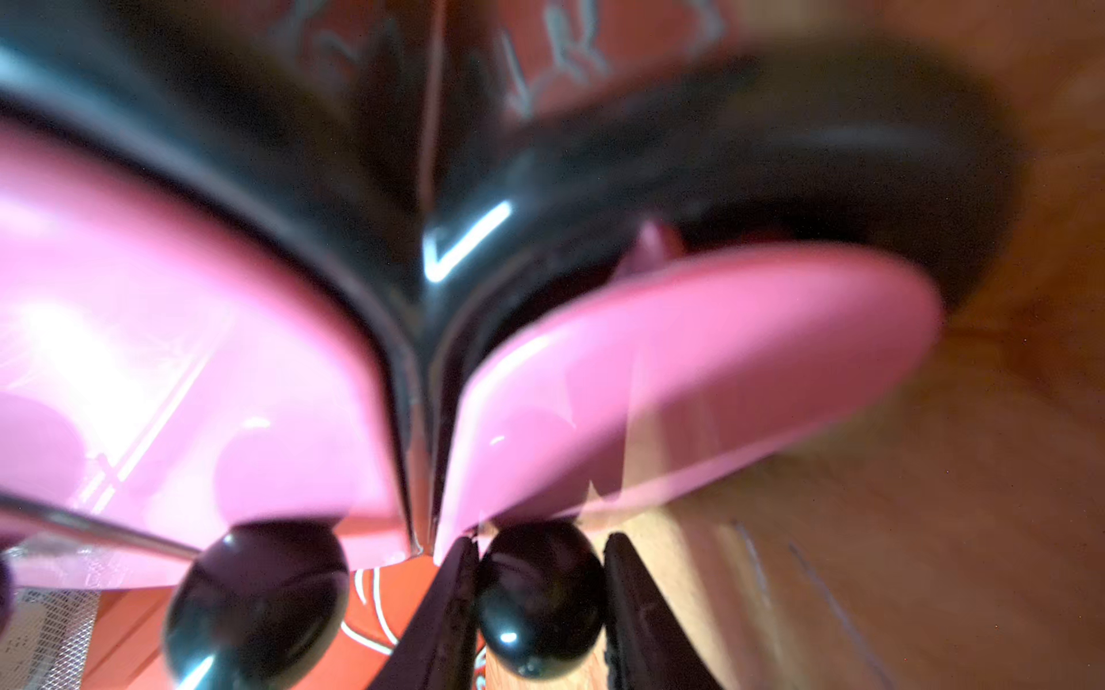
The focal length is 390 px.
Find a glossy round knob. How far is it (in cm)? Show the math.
Location: (538, 576)
Opposite edges: (476, 607), (605, 595)
Size in pixels = √((605 - 476)² + (607 - 595)²) = 130 px
True size ≈ 2.6 cm
Depth = focal length · true size / size in pixels = 390 · 2.6 / 130 = 7.8 cm
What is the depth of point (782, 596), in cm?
6.8
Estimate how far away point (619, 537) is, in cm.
9.0
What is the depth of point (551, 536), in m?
0.08
